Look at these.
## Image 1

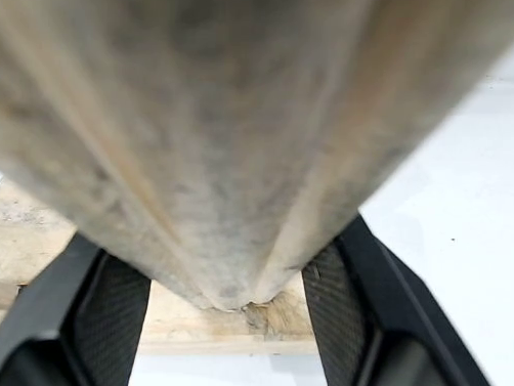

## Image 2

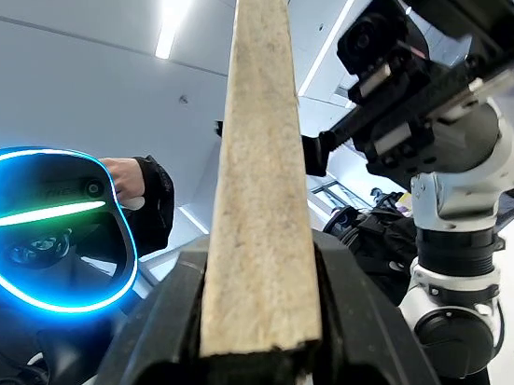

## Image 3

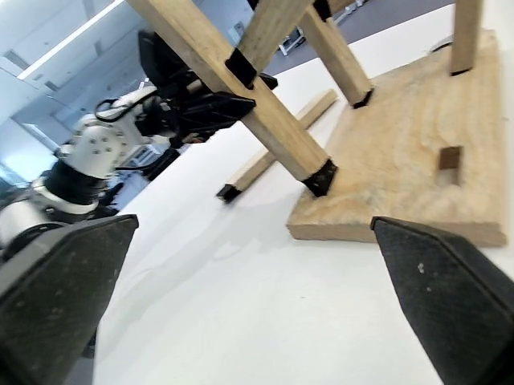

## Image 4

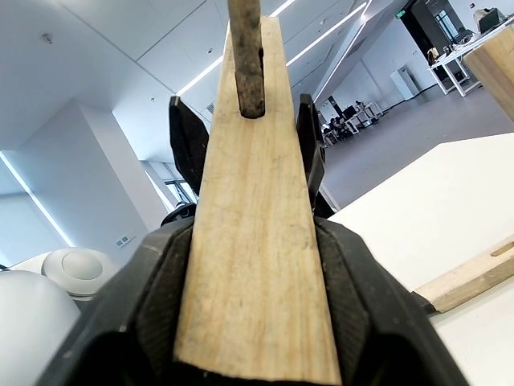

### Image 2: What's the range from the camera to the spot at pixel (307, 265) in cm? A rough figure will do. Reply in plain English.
The photo places the spot at pixel (307, 265) at a depth of 6cm.

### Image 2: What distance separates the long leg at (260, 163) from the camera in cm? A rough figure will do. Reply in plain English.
The distance between the camera and the long leg at (260, 163) comes out to 7cm.

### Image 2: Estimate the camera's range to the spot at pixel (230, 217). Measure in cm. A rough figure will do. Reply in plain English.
Seen from the camera, the spot at pixel (230, 217) lies at a depth of 7cm.

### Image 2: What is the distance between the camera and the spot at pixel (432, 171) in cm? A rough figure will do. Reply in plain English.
Relative to the camera, the spot at pixel (432, 171) sits at a depth of 18cm.

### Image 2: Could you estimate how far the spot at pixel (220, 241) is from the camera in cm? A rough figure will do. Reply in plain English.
The spot at pixel (220, 241) is at a depth of 6cm.

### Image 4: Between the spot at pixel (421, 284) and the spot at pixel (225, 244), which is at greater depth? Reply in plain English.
Comparing the spot at pixel (421, 284) with the spot at pixel (225, 244), the object at greater depth is the spot at pixel (421, 284).

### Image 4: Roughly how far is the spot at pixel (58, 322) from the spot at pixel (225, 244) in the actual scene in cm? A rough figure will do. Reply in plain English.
The estimated distance from the spot at pixel (225, 244) to the spot at pixel (58, 322) is 21cm.

